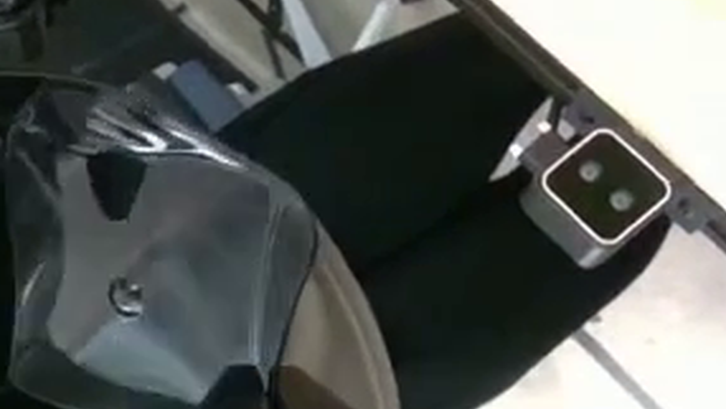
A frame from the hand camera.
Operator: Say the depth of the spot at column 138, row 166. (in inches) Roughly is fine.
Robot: 5 in
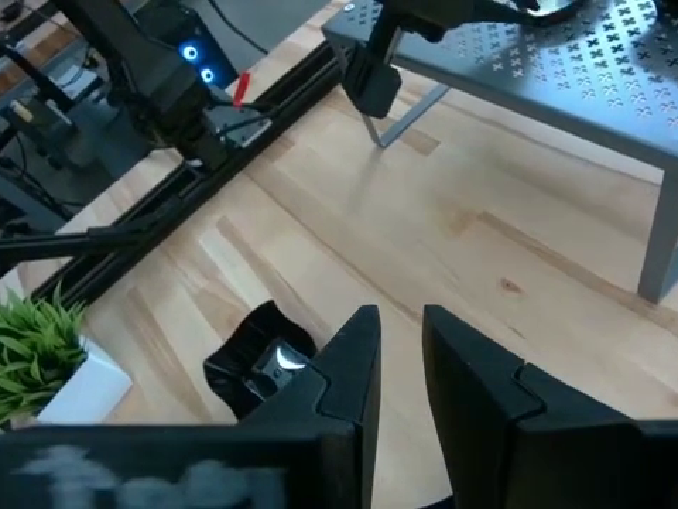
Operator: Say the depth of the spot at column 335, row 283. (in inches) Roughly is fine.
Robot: 17 in
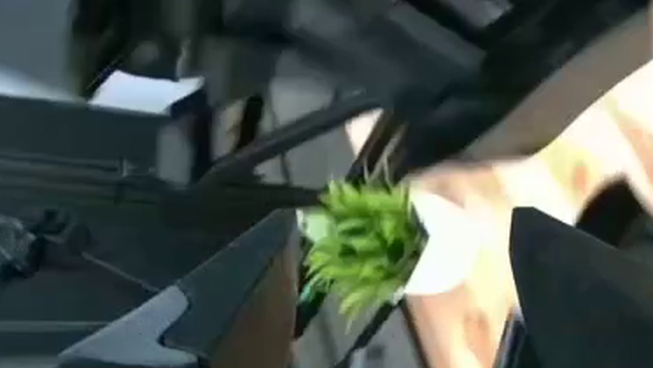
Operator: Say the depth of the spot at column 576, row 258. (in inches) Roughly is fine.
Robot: 3 in
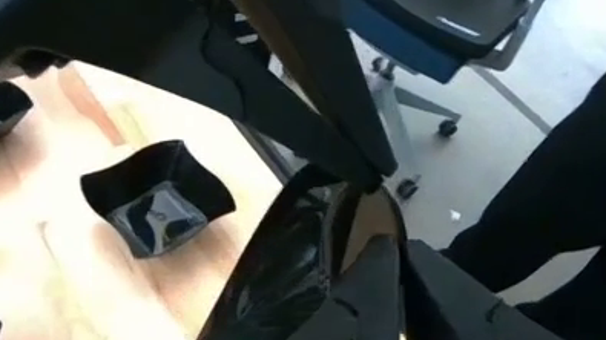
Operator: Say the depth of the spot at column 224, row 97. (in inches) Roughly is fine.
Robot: 4 in
